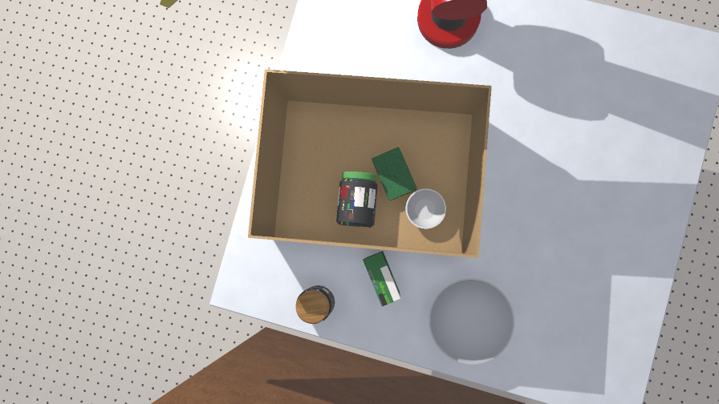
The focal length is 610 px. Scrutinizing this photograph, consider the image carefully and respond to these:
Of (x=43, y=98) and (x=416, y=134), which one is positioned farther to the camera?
(x=43, y=98)

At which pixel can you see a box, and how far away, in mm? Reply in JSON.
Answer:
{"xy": [382, 278], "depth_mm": 1090}

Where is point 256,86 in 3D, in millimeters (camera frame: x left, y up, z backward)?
(371, 414, -2183)

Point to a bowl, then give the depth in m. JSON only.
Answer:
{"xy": [471, 321], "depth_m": 1.241}

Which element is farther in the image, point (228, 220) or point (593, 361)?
point (228, 220)

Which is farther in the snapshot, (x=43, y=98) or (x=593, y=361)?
(x=43, y=98)

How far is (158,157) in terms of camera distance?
218.4 centimetres

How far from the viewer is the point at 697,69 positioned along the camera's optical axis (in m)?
1.255

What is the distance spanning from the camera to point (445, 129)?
1271 mm

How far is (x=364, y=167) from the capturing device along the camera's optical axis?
1.275m

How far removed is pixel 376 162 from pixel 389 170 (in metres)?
0.031

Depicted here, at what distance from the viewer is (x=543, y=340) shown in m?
1.234

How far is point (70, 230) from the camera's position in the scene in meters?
2.182

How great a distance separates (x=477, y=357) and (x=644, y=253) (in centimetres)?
40.2

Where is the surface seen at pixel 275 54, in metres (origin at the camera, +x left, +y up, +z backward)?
(0.302, 0.530, -2.187)

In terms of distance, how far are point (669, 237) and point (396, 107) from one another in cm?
61.8

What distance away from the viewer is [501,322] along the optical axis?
4.006 ft

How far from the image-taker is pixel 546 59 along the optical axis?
1.273 m

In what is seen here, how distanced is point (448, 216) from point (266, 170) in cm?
39.1

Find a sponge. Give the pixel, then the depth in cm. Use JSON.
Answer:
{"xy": [394, 174], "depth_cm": 124.3}
